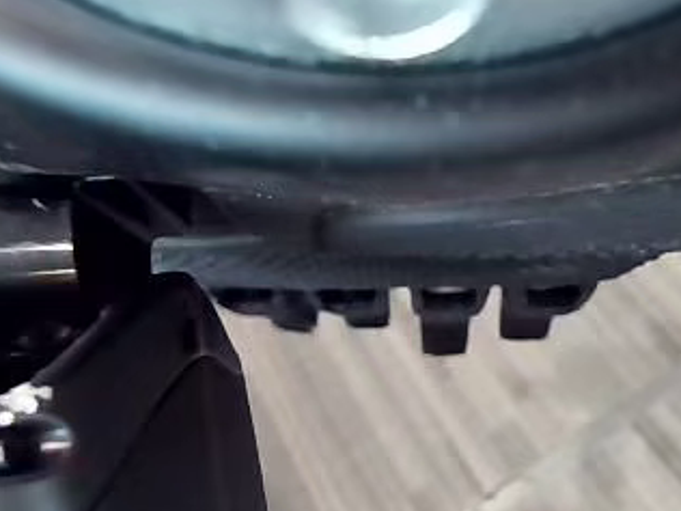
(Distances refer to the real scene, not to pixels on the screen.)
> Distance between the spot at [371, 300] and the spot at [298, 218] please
Around 33 millimeters, point to point.
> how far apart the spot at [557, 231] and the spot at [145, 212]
I'd say 43 millimeters.
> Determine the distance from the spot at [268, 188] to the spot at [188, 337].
Best guess: 16 millimeters.
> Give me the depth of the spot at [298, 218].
The spot at [298, 218] sits about 69 millimeters away.
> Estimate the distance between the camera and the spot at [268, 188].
Approximately 57 millimeters.
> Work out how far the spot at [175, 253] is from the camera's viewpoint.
I'd say 76 millimeters.
